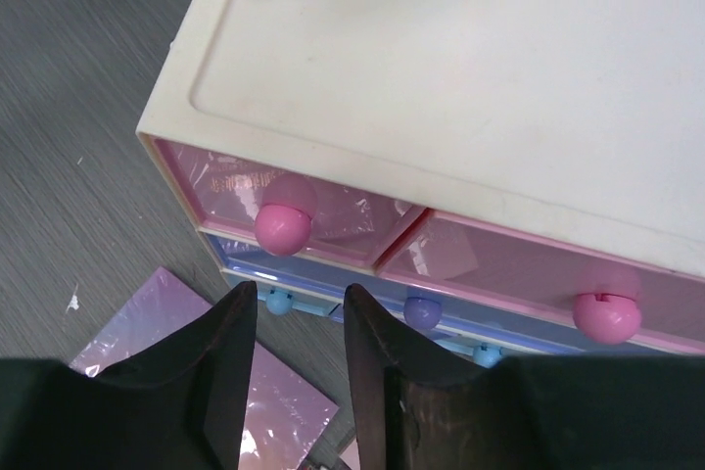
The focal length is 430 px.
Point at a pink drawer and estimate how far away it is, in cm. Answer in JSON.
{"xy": [281, 210], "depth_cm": 13.3}
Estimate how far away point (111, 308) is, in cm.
32.5
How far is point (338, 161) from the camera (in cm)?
10.5
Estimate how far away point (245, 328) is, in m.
0.12
